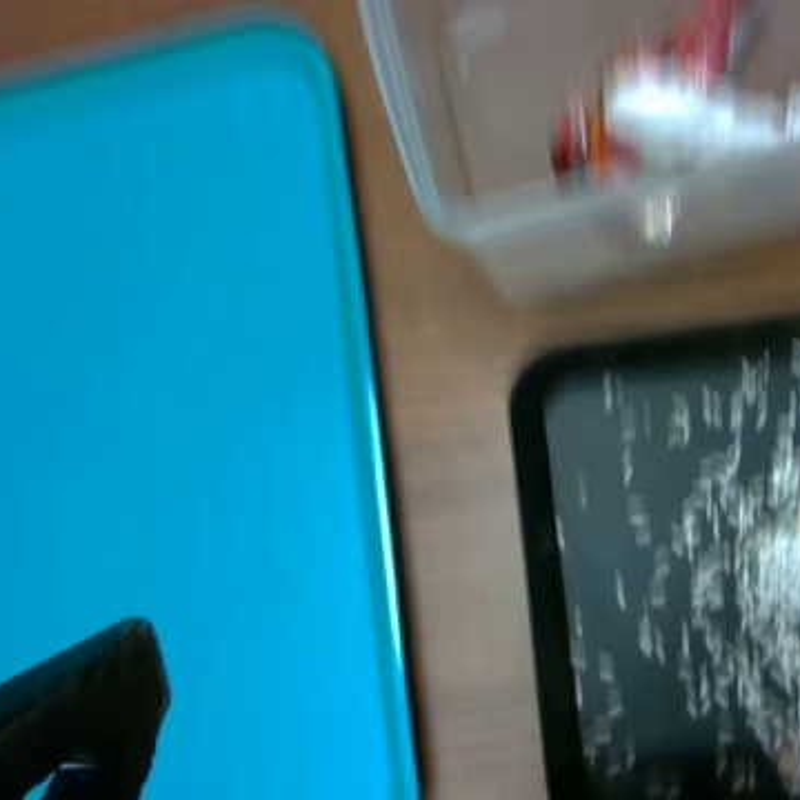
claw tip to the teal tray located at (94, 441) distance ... 32.5 cm
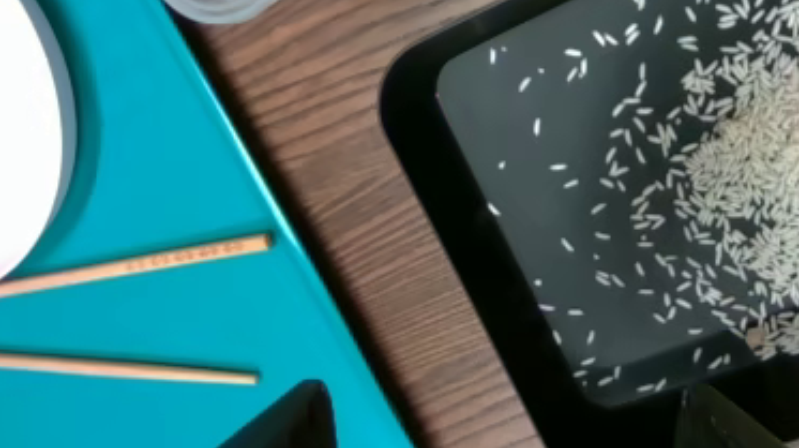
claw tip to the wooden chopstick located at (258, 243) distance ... 24.2 cm
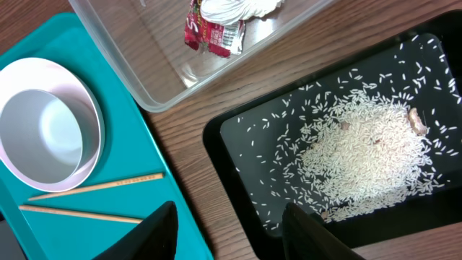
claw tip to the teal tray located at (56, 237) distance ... 42.3 cm
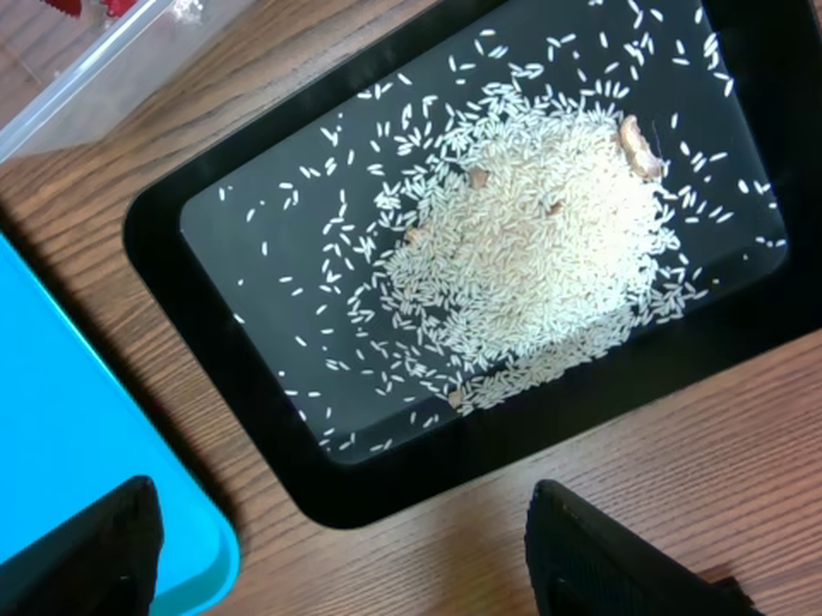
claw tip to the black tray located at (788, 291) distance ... 26.6 cm
